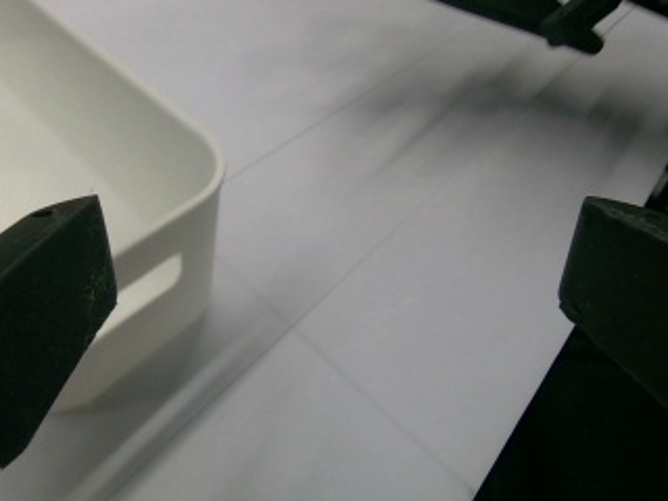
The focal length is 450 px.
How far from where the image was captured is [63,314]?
0.235ft

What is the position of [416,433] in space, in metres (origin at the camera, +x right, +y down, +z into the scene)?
(0.037, 0.082, 0.206)

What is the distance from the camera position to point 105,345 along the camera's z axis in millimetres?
156

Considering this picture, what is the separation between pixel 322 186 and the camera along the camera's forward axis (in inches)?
11.08

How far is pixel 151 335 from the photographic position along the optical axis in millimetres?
181

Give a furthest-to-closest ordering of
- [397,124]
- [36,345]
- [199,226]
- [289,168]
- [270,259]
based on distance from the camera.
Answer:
[397,124] → [289,168] → [270,259] → [199,226] → [36,345]

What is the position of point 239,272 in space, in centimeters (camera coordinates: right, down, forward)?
(-5.0, 1.1, 23.5)

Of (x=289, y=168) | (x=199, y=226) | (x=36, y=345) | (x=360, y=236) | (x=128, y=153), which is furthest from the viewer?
(x=289, y=168)

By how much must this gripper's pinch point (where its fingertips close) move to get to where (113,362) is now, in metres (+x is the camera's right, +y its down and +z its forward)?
(-0.084, 0.048, 0.063)

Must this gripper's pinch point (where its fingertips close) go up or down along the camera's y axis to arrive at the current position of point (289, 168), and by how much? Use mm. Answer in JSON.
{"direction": "up", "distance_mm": 47}

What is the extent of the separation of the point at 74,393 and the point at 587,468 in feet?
0.746

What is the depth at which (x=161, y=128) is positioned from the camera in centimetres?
16.7

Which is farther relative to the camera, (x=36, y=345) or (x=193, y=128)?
(x=193, y=128)

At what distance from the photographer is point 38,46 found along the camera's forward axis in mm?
206

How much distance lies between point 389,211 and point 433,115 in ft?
0.357

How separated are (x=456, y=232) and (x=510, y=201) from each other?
5.4 cm

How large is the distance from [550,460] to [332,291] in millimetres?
134

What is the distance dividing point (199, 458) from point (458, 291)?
0.157 m

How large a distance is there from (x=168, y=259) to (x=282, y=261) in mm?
96

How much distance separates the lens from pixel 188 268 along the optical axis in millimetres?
165

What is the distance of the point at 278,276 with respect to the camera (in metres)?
0.238

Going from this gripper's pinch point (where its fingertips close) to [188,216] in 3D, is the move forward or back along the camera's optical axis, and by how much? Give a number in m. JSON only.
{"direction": "forward", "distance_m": 0.031}

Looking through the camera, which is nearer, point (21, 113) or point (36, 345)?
point (36, 345)

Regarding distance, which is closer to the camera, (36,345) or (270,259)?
(36,345)

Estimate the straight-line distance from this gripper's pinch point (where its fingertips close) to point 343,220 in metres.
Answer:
0.162

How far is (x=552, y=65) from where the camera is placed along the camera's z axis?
424 mm

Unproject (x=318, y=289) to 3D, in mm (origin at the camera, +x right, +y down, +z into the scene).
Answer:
(-9, 20, 239)
